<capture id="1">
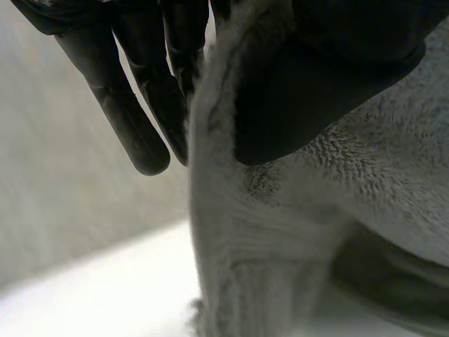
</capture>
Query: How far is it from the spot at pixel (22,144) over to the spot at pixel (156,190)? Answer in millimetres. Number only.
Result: 289
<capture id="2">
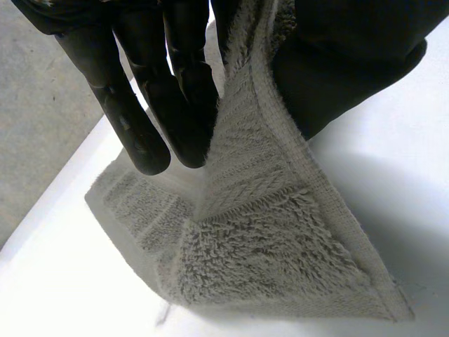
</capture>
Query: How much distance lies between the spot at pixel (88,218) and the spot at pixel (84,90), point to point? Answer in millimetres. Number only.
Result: 395
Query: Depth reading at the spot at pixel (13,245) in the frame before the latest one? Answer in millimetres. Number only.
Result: 582
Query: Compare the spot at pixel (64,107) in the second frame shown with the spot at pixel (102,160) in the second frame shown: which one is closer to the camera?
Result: spot at pixel (102,160) in the second frame shown
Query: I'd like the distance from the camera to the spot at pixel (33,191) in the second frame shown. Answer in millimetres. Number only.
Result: 614
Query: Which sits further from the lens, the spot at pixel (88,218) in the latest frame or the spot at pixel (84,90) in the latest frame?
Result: spot at pixel (84,90) in the latest frame
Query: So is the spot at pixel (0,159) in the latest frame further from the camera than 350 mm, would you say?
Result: Yes
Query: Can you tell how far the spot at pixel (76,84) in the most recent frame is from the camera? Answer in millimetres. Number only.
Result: 611
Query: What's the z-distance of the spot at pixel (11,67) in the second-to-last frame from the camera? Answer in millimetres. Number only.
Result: 538
